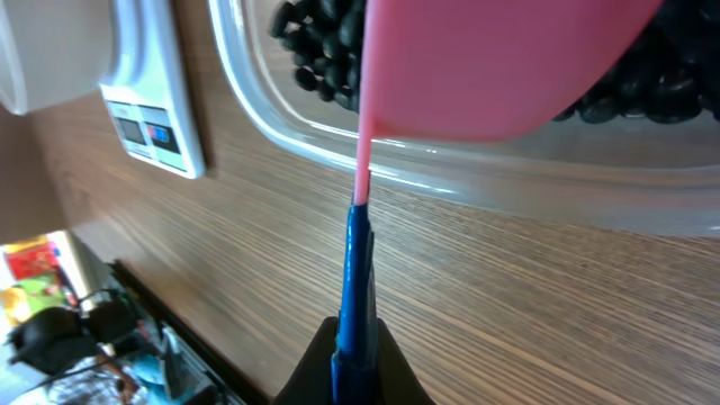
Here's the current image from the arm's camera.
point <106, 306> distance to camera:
57 centimetres.
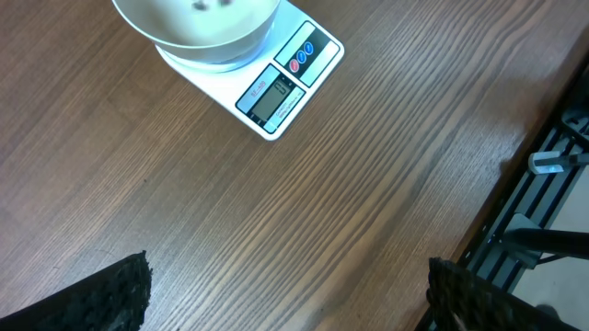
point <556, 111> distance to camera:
38 centimetres.
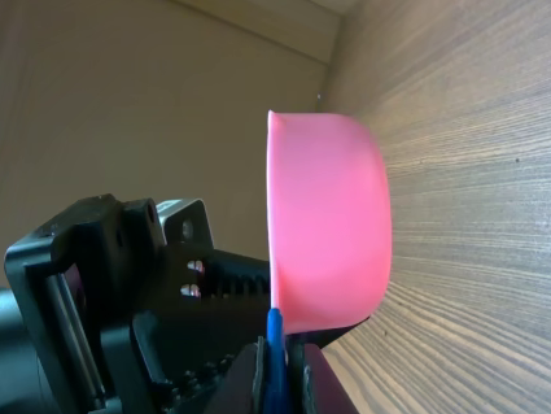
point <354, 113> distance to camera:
66 centimetres.
